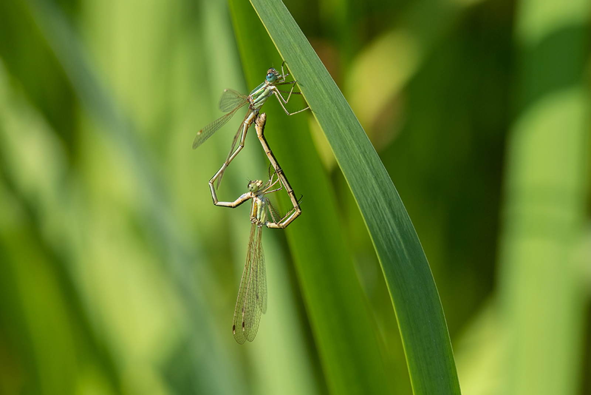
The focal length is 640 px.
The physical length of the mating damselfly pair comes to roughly 47 mm.
